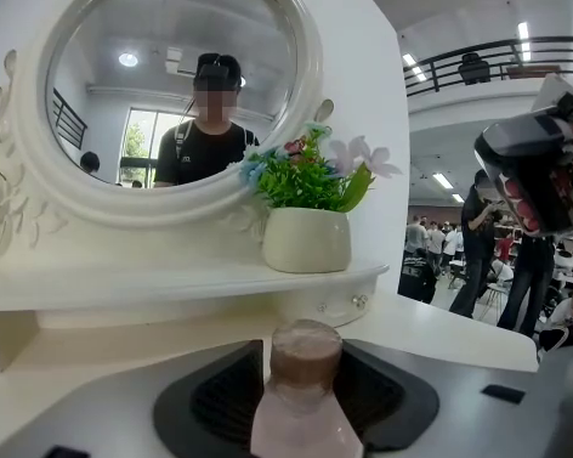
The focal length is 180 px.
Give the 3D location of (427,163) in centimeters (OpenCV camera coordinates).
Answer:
(311.3, -156.2, 337.2)

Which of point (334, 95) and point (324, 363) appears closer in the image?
point (324, 363)

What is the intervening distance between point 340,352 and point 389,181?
60.7 cm

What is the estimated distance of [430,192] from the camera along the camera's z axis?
405.7cm

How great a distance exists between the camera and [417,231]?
162.40 inches

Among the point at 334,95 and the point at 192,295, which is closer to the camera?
the point at 192,295

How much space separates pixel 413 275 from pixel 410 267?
0.109 metres

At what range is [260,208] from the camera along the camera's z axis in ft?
0.966

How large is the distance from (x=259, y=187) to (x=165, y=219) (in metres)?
0.131

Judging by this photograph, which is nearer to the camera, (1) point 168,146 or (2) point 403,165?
(1) point 168,146

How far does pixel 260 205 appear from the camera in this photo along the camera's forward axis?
0.294 m

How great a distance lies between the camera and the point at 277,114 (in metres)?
0.320

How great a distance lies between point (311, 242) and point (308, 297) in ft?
0.231

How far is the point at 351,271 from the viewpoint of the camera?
0.776 ft

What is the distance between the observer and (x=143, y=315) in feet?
0.647

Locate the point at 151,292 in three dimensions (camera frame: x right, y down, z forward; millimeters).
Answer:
(-118, 51, 135)

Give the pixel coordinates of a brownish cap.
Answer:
(305, 355)

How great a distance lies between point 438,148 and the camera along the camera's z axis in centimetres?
266.9
